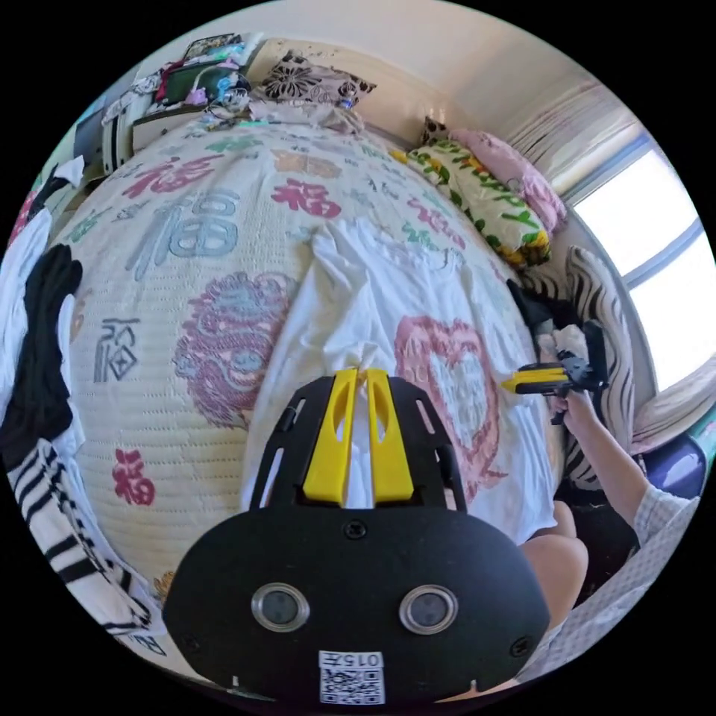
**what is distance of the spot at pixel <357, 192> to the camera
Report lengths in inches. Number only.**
15.5

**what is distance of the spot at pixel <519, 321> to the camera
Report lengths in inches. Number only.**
22.8

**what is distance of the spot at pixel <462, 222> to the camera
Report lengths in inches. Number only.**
28.2

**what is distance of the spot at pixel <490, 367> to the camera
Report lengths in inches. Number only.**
14.4

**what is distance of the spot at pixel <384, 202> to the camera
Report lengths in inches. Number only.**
16.8

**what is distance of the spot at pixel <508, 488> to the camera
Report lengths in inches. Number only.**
11.3

